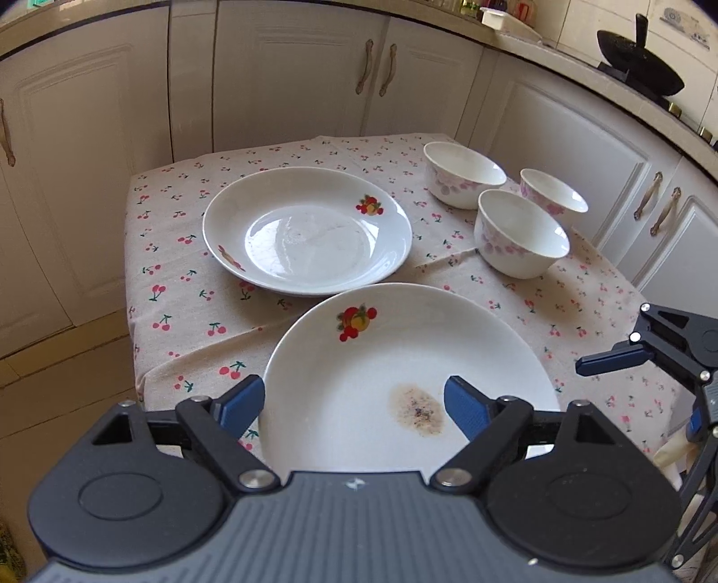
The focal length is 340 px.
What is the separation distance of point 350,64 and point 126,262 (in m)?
0.64

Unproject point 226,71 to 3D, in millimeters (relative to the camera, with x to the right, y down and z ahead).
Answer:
(-242, -432, 483)

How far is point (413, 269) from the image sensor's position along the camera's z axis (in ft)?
0.96

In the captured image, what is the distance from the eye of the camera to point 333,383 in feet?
0.61

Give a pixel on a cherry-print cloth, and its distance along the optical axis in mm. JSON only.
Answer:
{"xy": [188, 314], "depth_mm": 228}

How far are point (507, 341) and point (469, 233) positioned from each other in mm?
199

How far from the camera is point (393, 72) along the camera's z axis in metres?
0.67

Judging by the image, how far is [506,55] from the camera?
684 mm

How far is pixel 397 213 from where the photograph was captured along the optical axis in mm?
305

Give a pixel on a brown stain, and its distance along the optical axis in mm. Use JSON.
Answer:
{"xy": [419, 411], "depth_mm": 191}

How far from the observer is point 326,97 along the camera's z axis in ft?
2.13

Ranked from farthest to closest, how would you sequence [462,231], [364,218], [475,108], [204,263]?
[475,108]
[462,231]
[364,218]
[204,263]

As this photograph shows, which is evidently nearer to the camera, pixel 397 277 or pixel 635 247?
pixel 397 277

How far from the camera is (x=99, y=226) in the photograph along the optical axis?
540mm

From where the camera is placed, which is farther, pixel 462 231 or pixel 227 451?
pixel 462 231

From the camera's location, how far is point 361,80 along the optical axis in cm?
65.5

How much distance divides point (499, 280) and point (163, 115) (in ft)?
2.03

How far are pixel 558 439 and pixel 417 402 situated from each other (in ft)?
0.43

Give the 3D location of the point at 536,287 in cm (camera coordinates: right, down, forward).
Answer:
(19.2, -1.5, 31.8)

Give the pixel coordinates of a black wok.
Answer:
(637, 58)
